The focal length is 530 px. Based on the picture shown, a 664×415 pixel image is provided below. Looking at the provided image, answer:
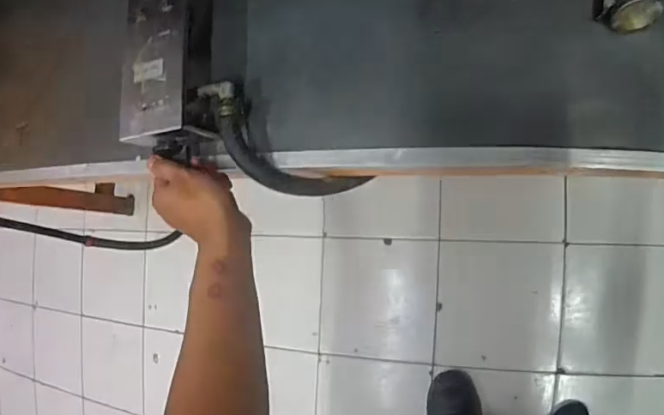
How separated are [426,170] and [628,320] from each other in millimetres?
851

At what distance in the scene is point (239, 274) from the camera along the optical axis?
449 millimetres

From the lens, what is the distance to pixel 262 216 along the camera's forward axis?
1.368 meters

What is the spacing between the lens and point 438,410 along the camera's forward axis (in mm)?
1164

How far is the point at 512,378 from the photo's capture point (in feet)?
3.728

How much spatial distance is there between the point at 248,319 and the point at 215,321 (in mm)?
34

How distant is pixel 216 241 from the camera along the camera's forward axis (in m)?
0.453

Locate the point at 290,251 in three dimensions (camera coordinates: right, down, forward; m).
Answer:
(-0.107, 0.113, 1.360)

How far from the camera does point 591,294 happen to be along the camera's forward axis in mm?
1087

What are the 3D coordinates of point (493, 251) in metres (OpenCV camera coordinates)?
(0.376, 0.099, 1.182)

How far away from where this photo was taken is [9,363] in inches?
70.96

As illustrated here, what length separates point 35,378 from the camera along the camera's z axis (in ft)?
5.720

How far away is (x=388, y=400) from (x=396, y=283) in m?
0.292

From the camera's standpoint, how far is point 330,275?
4.331 feet

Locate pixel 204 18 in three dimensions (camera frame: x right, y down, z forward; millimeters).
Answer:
(-140, -214, 553)
